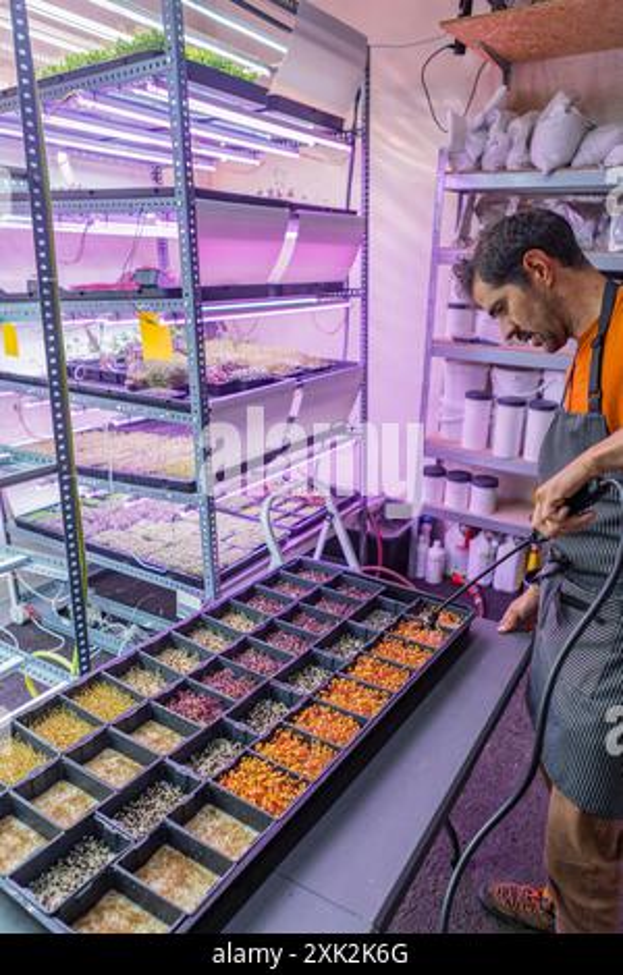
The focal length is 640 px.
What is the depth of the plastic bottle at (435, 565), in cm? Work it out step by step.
Opposite edges: (437, 539), (433, 585)
Real size ≈ 25.5 cm
Apparent size = √((437 - 433)² + (585 - 539)²) = 46 px
Distance from the camera = focal length × real size / apparent size = 640 × 25.5 / 46 = 354.8 cm
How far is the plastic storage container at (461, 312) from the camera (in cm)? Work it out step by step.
Opposite edges: (454, 275), (450, 339)
Real size ≈ 32.7 cm
Apparent size = √((454 - 450)² + (339 - 275)²) = 64 px
Distance from the camera = focal length × real size / apparent size = 640 × 32.7 / 64 = 327.0 cm
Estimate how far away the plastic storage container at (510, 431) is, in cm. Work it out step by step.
Opposite edges: (511, 396), (506, 459)
Real size ≈ 31.5 cm
Apparent size = √((511 - 506)² + (459 - 396)²) = 63 px
Distance from the camera = focal length × real size / apparent size = 640 × 31.5 / 63 = 320.0 cm
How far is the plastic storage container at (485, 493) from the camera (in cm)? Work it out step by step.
Opposite edges: (483, 474), (483, 516)
Real size ≈ 22.2 cm
Apparent size = 516 - 474 = 42 px
Distance from the camera = focal length × real size / apparent size = 640 × 22.2 / 42 = 338.3 cm
